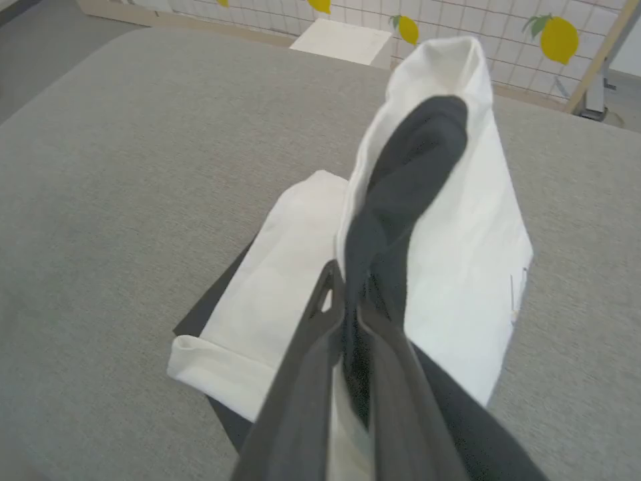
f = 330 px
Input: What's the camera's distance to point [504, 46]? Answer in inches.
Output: 28.3 inches
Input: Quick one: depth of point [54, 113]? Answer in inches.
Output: 16.5 inches
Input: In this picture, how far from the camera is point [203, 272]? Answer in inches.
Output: 10.5 inches
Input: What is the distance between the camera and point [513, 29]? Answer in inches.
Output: 26.8 inches
